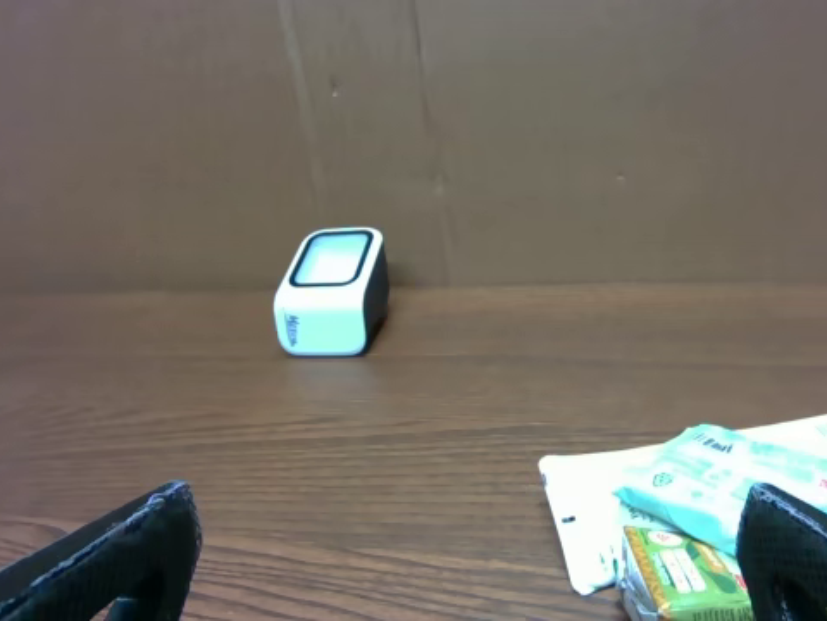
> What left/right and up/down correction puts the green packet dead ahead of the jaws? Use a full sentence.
The alignment correction needed for the green packet in the tool frame is 8.7 centimetres right and 12.3 centimetres down.
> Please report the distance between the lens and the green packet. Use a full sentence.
The image puts the green packet at a depth of 22.3 centimetres.
